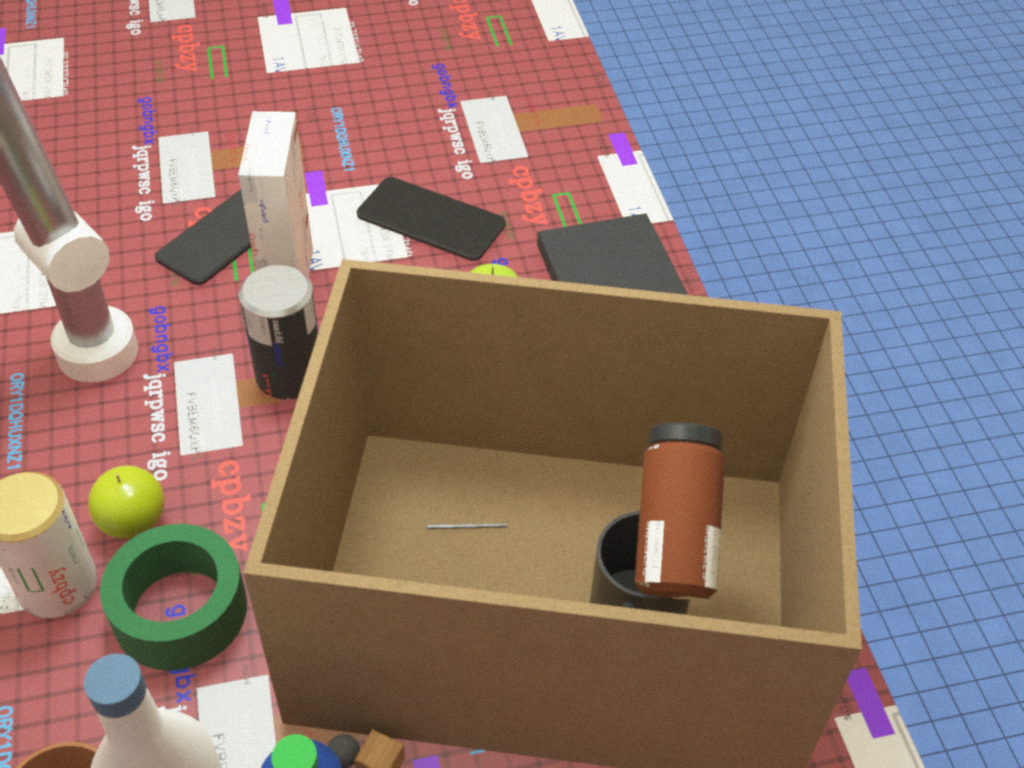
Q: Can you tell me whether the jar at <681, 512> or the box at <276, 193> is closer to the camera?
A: the jar
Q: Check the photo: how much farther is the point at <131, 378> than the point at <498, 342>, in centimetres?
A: 16.3cm
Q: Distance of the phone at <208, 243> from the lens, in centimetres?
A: 133.0cm
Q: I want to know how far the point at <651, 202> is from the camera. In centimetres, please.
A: 140.2cm
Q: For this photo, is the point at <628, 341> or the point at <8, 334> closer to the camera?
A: the point at <628, 341>
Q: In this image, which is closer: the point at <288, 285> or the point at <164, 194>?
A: the point at <288, 285>
